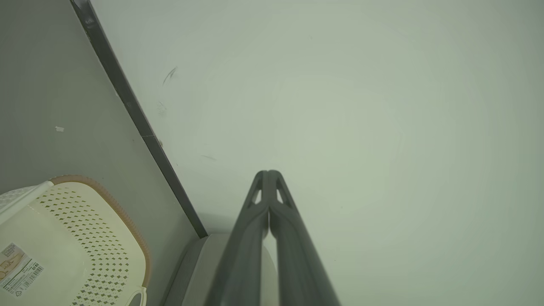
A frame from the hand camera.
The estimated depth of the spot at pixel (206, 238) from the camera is 76.4 cm.
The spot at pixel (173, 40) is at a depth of 47.2 cm.
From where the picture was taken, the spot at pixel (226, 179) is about 69.5 cm away.
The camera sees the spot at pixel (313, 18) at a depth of 42.2 cm.
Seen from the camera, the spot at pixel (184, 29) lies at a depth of 45.7 cm.
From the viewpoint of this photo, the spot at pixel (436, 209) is 65.0 cm away.
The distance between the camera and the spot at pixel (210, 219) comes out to 82.3 cm.
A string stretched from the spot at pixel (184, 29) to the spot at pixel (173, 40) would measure 3.9 cm.
